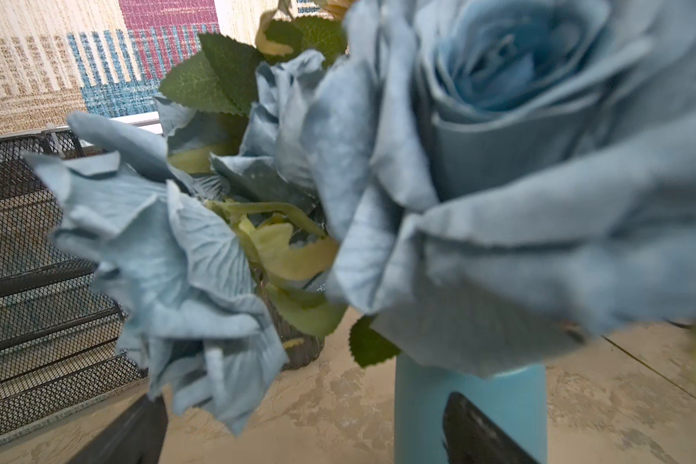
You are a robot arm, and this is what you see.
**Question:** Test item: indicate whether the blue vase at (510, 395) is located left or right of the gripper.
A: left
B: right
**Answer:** B

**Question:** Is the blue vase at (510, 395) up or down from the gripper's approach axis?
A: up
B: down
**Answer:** B

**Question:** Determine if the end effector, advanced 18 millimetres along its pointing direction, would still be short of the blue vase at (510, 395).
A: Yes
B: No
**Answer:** A

